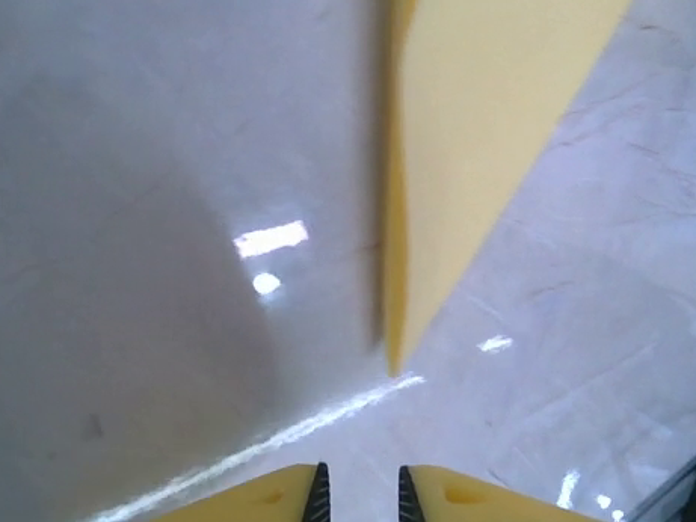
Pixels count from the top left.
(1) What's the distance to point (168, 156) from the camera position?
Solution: 0.072 m
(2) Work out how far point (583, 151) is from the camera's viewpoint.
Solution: 0.124 m
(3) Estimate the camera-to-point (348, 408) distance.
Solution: 0.110 m
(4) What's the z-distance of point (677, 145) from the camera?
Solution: 0.147 m
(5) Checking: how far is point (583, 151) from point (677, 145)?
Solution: 0.041 m
